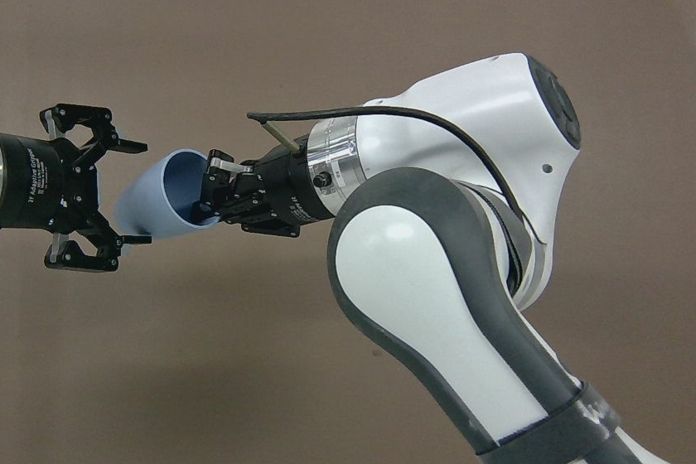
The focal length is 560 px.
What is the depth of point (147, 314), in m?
0.844
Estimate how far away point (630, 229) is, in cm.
85.2
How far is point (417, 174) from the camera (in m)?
0.312
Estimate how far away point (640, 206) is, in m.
0.852
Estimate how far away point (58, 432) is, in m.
0.820
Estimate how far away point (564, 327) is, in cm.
84.2
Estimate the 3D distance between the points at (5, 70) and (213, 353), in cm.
54.2
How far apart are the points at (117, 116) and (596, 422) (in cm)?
77.2
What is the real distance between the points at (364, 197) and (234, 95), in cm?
60.1
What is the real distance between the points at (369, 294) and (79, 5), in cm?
77.8
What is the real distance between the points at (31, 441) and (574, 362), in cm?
80.6
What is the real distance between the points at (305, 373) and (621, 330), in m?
0.477
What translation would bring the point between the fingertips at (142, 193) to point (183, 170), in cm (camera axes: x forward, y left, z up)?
1.2, -4.0, 2.5
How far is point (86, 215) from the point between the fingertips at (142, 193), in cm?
8.4
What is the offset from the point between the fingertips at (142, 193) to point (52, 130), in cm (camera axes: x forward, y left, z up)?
-7.8, 5.9, 5.0
